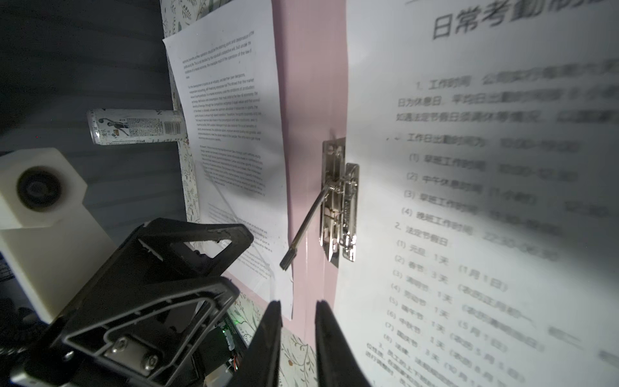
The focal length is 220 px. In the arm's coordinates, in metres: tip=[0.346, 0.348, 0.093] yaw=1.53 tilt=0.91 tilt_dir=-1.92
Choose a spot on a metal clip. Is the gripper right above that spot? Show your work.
Metal clip: pixel (342, 207)
Going straight down, the gripper lands at: (384, 254)
Offset right in the image: about -0.033 m
Offset up in the image: about 0.023 m
Image right, in the arm's axes = (cos(yaw), sin(yaw)) = (cos(1.53), sin(1.53)) = (0.041, 0.999)
Image up, in the arm's axes = (-sin(yaw), cos(yaw)) = (-0.999, 0.041)
Move = offset right * image right + offset up * image up = -0.033 * (0.041, 0.999) + 0.023 * (-0.999, 0.041) = (-0.024, -0.032) m
Target = tip + move = (0.346, 0.348) + (-0.024, -0.032) = (0.322, 0.316) m
Distance to move = sqrt((-0.024)^2 + (-0.032)^2) = 0.040 m
Lined up (within 0.02 m)? 0.040 >= 0.02, so no
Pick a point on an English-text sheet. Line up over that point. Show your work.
English-text sheet: pixel (234, 117)
Going straight down, the gripper lands at: (384, 254)
Offset right in the image: about -0.185 m
Offset up in the image: about 0.090 m
Image right, in the arm's axes = (cos(yaw), sin(yaw)) = (cos(1.53), sin(1.53)) = (0.041, 0.999)
Image up, in the arm's axes = (-sin(yaw), cos(yaw)) = (-0.999, 0.041)
Move = offset right * image right + offset up * image up = -0.185 * (0.041, 0.999) + 0.090 * (-0.999, 0.041) = (-0.097, -0.181) m
Target = tip + move = (0.346, 0.348) + (-0.097, -0.181) = (0.249, 0.167) m
Distance to move = sqrt((-0.097)^2 + (-0.181)^2) = 0.205 m
Lined up before moving (within 0.02 m)? 0.205 >= 0.02, so no
